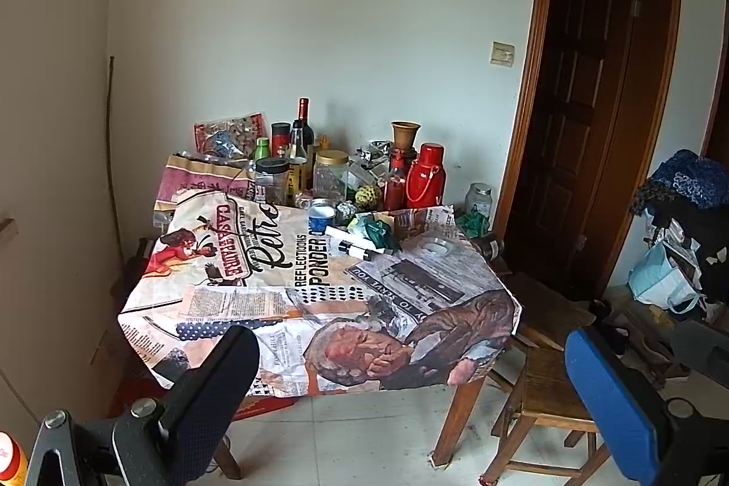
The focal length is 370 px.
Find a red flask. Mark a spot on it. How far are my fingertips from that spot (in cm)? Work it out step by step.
Where the fingertips would meet: pixel (411, 321), depth ≈ 13.1 cm
Red flask: pixel (429, 183), depth ≈ 96.9 cm
Ahead = object depth - fingertip depth = 96.9 - 13.1 = 83.8 cm
Right of the fingertips ≈ 4.5 cm
Down from the fingertips ≈ -14.4 cm
Total distance = sqrt(ahead^2 + right^2 + down^2) = sqrt(83.8^2 + 4.5^2 + (-14.4)^2) = 85.1 cm
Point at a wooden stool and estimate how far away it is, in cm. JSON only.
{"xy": [543, 402], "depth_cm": 79.5}
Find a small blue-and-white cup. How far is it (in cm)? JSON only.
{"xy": [321, 213], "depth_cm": 89.2}
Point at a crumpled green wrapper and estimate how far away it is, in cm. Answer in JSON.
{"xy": [378, 231], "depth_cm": 74.7}
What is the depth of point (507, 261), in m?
2.268
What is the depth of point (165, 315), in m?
0.530
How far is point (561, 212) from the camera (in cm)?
215.0
